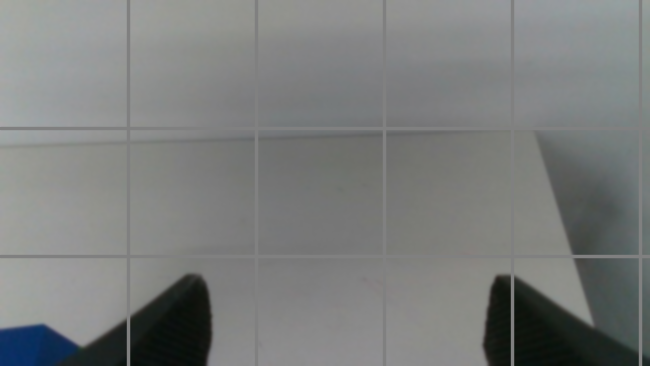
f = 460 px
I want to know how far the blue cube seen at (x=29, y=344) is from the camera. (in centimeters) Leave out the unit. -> 36.5
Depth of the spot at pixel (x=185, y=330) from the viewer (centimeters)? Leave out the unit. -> 9.9
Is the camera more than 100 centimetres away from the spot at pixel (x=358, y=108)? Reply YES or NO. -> NO
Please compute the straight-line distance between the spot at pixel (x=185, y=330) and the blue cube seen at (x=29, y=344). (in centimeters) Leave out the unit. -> 34.9
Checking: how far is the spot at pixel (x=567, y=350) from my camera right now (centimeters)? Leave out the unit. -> 8.4
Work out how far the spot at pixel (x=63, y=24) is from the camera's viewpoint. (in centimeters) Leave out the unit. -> 56.0
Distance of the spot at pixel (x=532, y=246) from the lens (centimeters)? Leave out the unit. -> 52.2
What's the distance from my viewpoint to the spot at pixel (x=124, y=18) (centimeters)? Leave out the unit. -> 54.8
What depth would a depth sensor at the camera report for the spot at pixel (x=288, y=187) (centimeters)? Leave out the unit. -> 61.2
